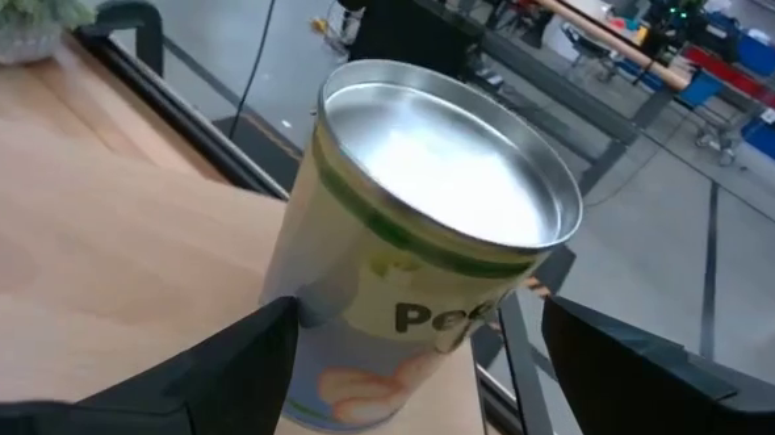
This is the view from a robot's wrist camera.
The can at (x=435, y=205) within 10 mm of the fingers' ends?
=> No
